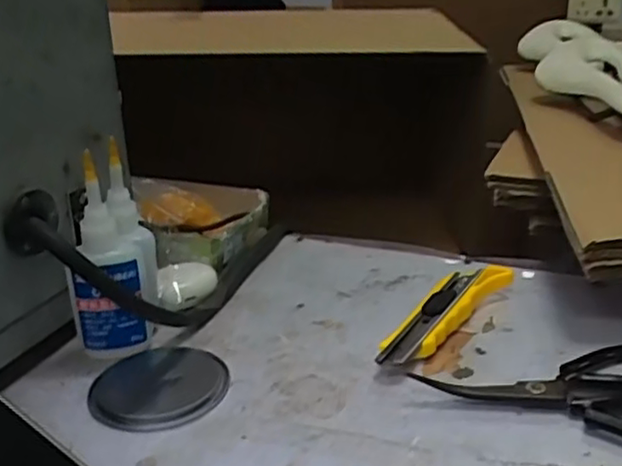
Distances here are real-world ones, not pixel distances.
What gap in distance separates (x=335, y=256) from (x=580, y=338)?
22.6 centimetres

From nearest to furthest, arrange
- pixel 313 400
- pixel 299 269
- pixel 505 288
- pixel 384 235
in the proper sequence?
pixel 313 400, pixel 505 288, pixel 299 269, pixel 384 235

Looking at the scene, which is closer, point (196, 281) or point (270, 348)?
point (270, 348)

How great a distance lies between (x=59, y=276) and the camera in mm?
455

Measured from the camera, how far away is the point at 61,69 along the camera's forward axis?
444 mm

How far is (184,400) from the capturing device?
40.8cm

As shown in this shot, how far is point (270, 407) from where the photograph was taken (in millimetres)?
404

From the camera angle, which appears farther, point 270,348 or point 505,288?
point 505,288

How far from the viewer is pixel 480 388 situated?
1.304 ft

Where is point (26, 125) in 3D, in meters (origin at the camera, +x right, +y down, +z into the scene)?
(-0.173, -0.066, 0.424)

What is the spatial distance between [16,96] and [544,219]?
0.461 m

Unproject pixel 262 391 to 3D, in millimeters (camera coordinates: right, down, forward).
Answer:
(-30, 98, 422)

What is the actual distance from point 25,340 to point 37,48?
0.184 m

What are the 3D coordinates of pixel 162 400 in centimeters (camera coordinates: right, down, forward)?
(-8.8, 9.9, 40.9)

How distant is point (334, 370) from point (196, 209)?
0.227 m

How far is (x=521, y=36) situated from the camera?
41.64 inches

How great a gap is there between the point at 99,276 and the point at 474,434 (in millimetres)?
246

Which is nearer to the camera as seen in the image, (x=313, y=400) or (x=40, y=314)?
(x=313, y=400)

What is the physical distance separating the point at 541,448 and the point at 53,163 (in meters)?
0.341

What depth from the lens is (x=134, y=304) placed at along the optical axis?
0.448 meters

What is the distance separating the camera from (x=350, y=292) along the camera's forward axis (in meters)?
0.546

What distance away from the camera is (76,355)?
462mm

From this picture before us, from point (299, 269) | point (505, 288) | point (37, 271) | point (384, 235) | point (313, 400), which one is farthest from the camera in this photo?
point (384, 235)
